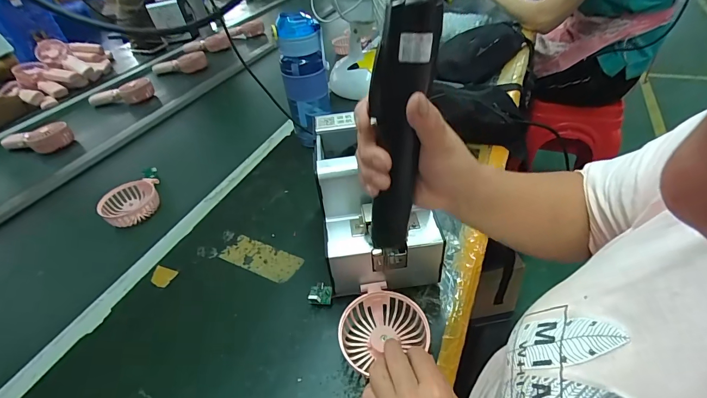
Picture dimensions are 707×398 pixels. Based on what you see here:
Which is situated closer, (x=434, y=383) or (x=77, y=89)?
(x=434, y=383)

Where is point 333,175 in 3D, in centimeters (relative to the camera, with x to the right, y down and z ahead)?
(-2.1, -2.4, 36.5)

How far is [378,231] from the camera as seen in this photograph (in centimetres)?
30.1

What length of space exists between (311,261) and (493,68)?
620mm

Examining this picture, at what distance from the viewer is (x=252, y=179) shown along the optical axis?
22.98 inches

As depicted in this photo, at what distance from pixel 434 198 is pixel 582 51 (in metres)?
1.06

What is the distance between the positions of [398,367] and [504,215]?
166mm

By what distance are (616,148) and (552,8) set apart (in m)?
0.55

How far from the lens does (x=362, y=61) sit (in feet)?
2.44

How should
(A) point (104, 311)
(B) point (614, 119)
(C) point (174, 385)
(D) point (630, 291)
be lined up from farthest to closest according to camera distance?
1. (B) point (614, 119)
2. (A) point (104, 311)
3. (C) point (174, 385)
4. (D) point (630, 291)

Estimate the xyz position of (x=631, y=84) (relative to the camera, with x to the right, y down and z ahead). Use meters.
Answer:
(0.851, -0.351, 1.080)

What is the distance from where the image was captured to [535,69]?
1.09m

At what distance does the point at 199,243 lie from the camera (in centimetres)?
49.0

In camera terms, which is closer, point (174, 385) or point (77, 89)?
point (174, 385)

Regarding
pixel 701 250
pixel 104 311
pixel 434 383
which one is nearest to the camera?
pixel 701 250

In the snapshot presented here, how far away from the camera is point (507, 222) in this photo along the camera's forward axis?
33.2 centimetres

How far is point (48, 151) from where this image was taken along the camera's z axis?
2.588 ft

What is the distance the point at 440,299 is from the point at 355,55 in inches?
22.60

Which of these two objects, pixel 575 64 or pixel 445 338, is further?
pixel 575 64

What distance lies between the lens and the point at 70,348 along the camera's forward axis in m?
0.40

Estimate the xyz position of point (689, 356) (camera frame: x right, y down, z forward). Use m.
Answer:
(0.178, 0.083, 0.186)

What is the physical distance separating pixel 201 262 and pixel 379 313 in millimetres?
250

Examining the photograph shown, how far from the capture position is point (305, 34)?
0.52m
